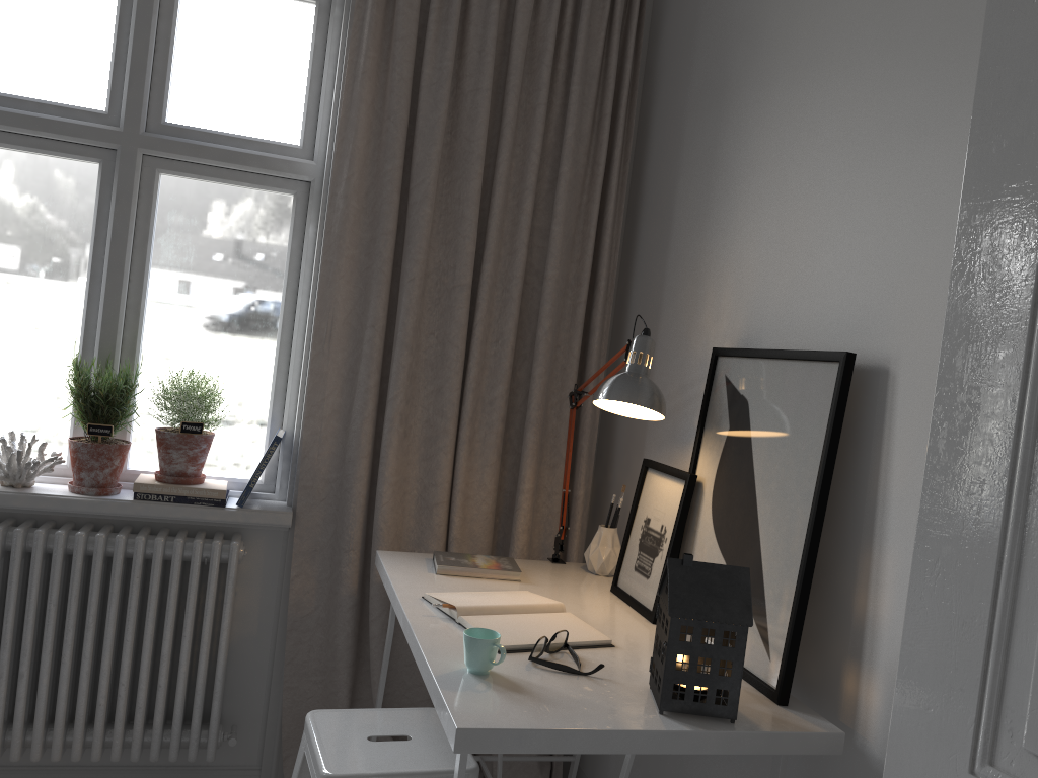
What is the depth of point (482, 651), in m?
1.482
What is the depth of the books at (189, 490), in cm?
246.4
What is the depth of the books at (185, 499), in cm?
247.1
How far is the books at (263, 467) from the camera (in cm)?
251.7
